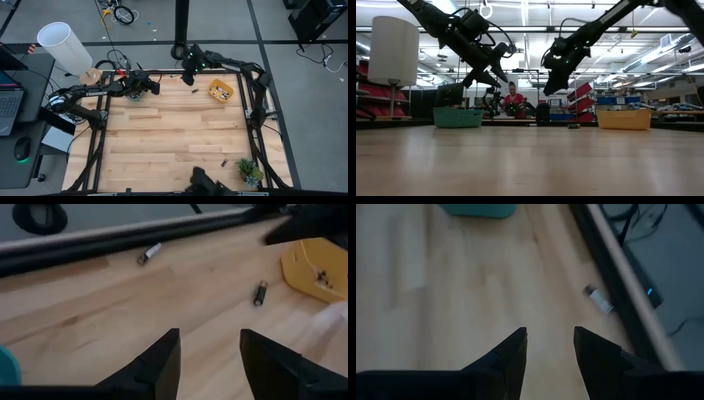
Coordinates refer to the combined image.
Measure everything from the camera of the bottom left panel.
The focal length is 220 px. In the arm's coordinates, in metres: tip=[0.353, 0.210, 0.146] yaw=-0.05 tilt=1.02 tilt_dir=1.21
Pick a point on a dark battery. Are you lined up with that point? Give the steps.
Dark battery: pixel (260, 293)
Going straight down, the gripper lands at: (134, 393)
Error right in the picture ≈ 0.170 m
Error up in the picture ≈ 0.160 m
Picture right, in the arm's axes = (cos(yaw), sin(yaw)) = (cos(-0.05), sin(-0.05)) = (0.999, -0.050)
Picture up, in the arm's axes = (-sin(yaw), cos(yaw)) = (0.050, 0.999)
Move = error right × picture right + error up × picture up = 0.170 × (0.999, -0.050) + 0.160 × (0.050, 0.999) = (0.178, 0.151) m
Goal = tip + move = (0.353, 0.210) + (0.178, 0.151) = (0.531, 0.361) m
Distance to move = √(0.178² + 0.151²) = 0.233 m
Lined up (within 0.02 m)? 0.233 ≥ 0.02, so no
